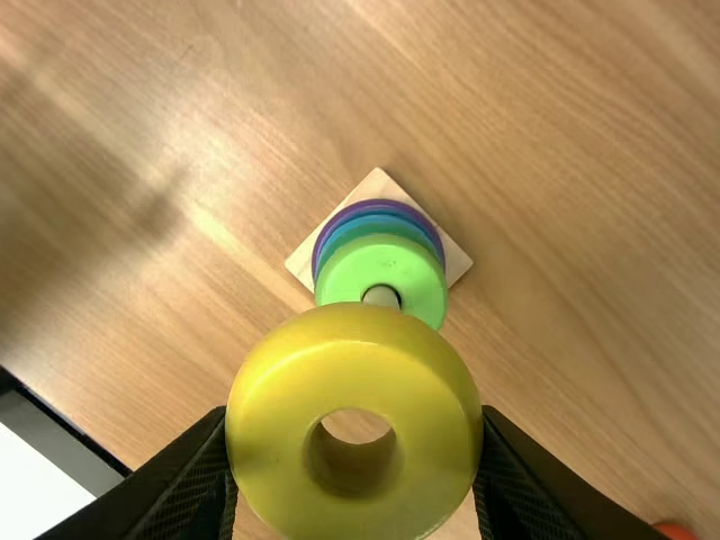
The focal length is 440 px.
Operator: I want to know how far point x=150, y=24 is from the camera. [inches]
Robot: about 10.5 inches
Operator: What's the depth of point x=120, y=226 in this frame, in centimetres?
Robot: about 29.0 centimetres
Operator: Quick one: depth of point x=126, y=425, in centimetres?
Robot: about 31.5 centimetres
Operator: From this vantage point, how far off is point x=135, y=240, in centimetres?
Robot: about 29.1 centimetres
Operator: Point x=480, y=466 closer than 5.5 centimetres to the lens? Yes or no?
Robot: no
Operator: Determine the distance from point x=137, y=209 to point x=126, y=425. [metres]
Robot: about 0.157 metres
